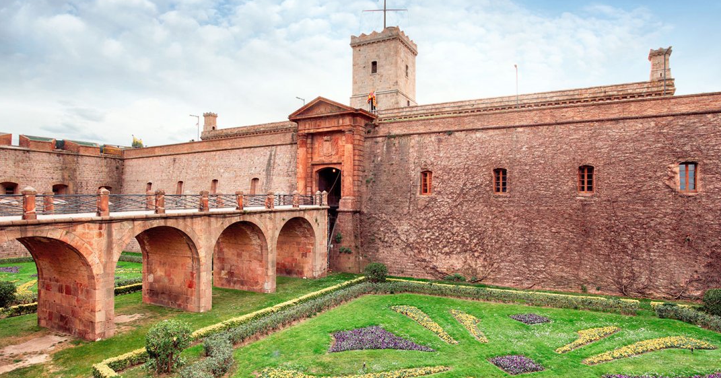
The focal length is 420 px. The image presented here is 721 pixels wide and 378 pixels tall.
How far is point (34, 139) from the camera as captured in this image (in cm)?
3520

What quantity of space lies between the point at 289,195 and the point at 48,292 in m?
10.2

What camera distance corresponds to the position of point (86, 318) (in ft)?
40.9

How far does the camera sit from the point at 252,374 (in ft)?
34.6

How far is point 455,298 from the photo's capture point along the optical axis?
60.1 ft

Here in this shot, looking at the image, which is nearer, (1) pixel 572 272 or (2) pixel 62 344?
(2) pixel 62 344

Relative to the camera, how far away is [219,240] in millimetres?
20293

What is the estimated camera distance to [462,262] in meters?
21.2

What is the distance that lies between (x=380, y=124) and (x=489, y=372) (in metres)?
16.1

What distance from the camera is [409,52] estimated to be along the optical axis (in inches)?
1349

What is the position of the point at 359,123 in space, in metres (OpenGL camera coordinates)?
(-0.07, 3.75, -23.89)

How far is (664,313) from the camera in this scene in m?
14.9

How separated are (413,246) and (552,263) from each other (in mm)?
6952

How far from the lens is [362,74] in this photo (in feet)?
110

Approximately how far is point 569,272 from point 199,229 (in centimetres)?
1598

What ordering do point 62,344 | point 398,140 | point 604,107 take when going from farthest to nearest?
point 398,140, point 604,107, point 62,344

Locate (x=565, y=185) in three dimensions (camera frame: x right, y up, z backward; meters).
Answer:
(9.55, 0.14, -19.20)

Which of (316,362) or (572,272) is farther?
(572,272)

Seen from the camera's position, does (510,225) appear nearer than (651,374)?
No

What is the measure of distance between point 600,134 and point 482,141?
5.32m

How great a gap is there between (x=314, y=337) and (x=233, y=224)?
7296mm

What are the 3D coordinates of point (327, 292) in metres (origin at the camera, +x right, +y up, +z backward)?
(-1.46, -4.59, -18.52)

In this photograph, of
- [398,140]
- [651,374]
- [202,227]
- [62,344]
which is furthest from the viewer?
[398,140]
